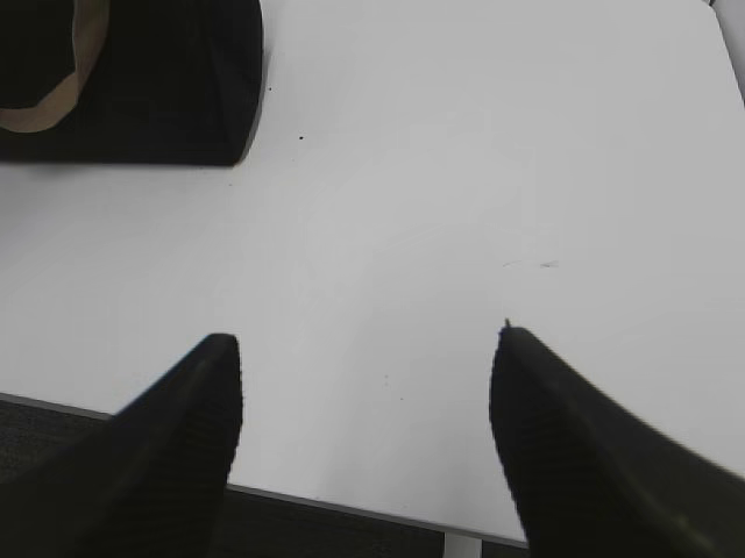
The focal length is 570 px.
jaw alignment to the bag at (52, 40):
7.6 inches to the left; 1.9 inches up
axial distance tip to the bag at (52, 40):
11.5 inches
